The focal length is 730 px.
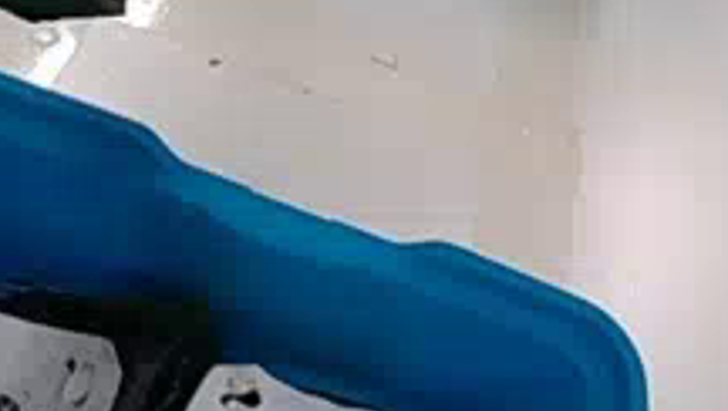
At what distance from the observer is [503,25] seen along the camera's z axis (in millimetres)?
419

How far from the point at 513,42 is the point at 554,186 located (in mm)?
100

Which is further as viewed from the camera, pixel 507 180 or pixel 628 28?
pixel 628 28

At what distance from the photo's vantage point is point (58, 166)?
0.21 meters

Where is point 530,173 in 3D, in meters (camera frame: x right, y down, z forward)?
(0.083, -0.016, 0.361)

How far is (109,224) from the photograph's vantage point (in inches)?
8.62

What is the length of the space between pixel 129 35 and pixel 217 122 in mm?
57

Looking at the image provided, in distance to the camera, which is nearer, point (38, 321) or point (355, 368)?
point (38, 321)

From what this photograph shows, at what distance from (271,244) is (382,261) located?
0.110 ft

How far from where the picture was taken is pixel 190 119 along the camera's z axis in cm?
31.1

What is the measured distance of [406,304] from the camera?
0.735 feet

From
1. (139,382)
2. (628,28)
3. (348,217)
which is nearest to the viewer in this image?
(139,382)

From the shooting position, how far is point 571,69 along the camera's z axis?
1.371ft

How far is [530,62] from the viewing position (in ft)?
1.34

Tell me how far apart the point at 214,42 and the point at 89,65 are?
5.7cm

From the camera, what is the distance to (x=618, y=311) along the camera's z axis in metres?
0.33

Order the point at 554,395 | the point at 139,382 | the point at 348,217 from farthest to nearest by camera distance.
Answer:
the point at 348,217 > the point at 554,395 > the point at 139,382

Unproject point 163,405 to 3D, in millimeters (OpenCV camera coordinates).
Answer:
(-57, 57, 208)

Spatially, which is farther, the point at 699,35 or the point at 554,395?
the point at 699,35

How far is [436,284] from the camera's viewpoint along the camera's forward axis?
22.1cm

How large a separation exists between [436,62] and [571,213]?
10.5 centimetres

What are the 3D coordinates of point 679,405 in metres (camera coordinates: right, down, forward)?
(0.138, 0.088, 0.312)

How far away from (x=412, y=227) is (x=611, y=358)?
0.12 meters
